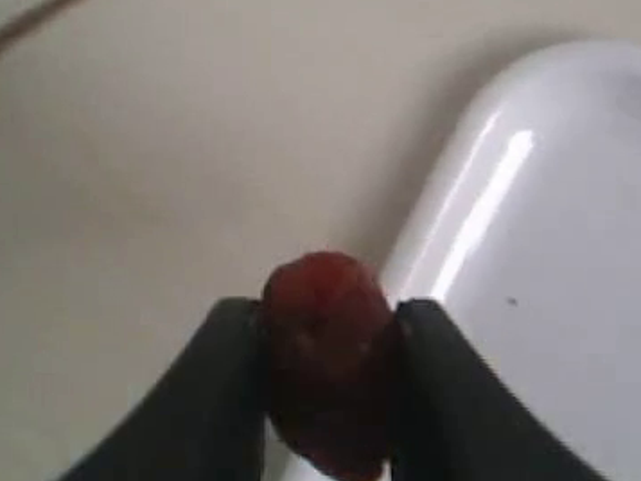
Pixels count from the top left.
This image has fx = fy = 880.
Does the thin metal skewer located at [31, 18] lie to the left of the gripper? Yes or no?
Yes.
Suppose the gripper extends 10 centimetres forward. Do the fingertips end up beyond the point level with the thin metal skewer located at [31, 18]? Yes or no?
No.
